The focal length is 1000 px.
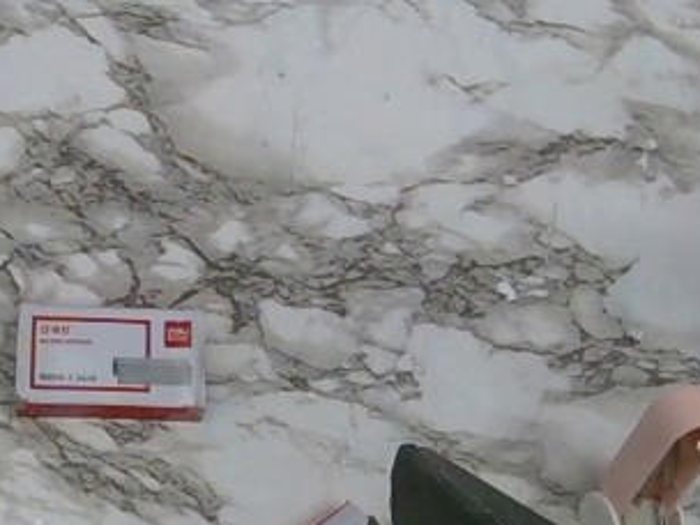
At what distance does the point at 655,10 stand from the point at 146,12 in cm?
22.2

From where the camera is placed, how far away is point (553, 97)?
0.449 m

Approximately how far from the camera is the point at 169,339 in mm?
355

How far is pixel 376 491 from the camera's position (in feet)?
1.232

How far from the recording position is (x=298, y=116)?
1.359ft

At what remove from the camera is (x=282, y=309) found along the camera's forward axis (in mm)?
387

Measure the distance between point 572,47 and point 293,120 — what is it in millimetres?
128

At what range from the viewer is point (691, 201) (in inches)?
17.73

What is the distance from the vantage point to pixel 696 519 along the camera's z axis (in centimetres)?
40.7

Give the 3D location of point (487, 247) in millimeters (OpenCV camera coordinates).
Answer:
(52, -5, 419)

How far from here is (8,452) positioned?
342 millimetres

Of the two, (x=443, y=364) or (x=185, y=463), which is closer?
(x=185, y=463)

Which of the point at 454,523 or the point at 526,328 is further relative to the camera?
the point at 526,328

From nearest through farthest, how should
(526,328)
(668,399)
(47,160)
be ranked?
(668,399)
(47,160)
(526,328)

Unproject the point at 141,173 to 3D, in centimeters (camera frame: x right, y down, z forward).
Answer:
(-8.2, -3.5, 38.9)

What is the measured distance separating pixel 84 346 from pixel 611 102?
0.248 m

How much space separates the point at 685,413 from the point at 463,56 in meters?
0.178

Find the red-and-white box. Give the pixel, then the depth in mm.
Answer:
(111, 360), 347 mm
